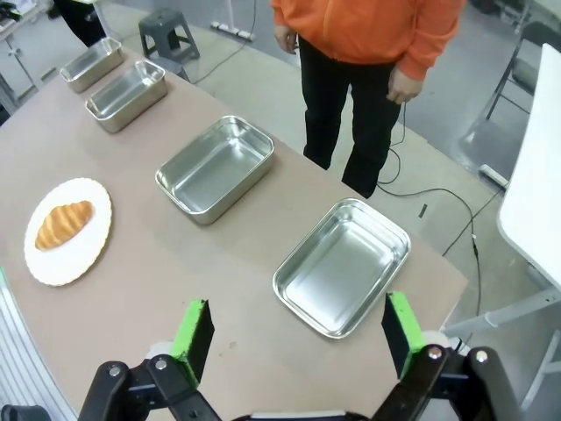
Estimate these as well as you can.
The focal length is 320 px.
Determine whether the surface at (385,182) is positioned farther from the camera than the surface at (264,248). yes
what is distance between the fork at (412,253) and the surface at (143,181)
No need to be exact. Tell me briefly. I'd need a view that shows the fork, and this one doesn't.
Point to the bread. (63,224)
